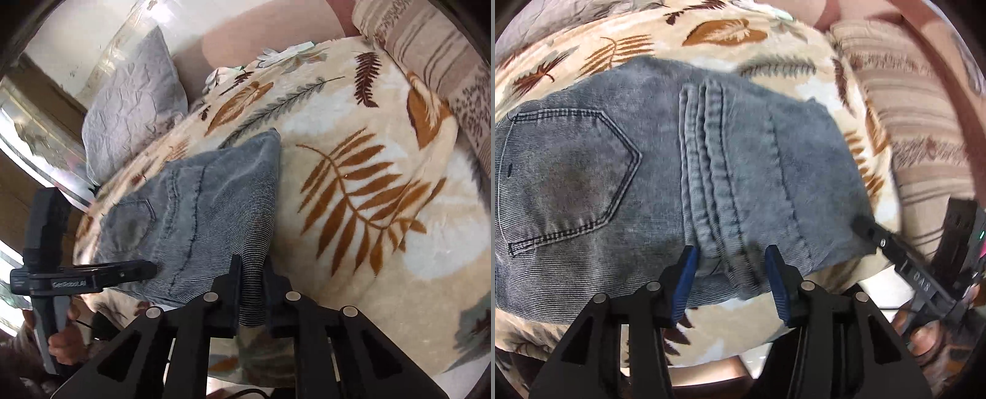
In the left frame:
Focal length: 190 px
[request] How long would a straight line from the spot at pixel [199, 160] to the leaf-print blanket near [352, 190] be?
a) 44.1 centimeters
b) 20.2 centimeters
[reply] b) 20.2 centimeters
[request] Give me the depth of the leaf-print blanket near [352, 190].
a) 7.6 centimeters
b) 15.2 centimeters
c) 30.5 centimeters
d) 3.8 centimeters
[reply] b) 15.2 centimeters
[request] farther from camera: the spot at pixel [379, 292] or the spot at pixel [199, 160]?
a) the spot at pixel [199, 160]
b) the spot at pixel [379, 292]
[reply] a) the spot at pixel [199, 160]
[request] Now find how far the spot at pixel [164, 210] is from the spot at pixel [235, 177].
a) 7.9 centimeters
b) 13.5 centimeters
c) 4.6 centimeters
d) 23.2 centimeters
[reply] b) 13.5 centimeters
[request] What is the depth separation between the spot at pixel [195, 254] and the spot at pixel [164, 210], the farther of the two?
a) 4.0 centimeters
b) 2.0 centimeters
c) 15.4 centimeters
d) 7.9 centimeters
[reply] d) 7.9 centimeters
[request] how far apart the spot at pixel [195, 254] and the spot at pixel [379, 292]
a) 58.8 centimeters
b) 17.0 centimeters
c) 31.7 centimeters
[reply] b) 17.0 centimeters
